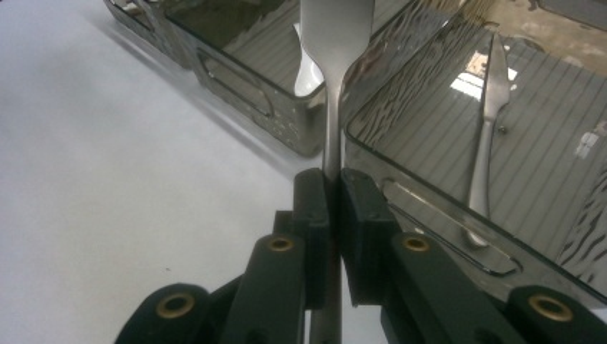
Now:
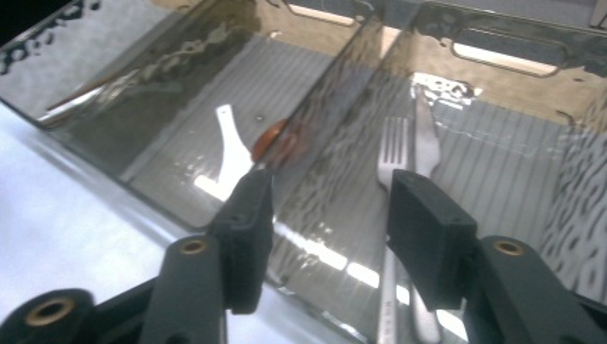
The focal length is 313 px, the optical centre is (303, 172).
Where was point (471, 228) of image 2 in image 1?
on the gripper
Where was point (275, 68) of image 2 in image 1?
out of view
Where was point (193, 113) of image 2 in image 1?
[269, 27]
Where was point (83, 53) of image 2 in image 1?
out of view
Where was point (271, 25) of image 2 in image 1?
out of view
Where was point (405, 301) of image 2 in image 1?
hidden
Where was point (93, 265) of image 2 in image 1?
[167, 142]
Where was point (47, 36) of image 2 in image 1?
out of view
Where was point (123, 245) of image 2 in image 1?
[196, 129]
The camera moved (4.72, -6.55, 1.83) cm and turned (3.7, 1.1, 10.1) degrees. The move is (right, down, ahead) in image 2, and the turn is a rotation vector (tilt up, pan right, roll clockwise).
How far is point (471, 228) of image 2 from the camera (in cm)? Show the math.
Match in image 1: it moves with the camera, so can't triangulate
Depth ≈ 7.0 cm
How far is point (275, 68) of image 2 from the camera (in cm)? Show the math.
Match in image 1: out of view, so can't triangulate
Depth ≈ 35.4 cm
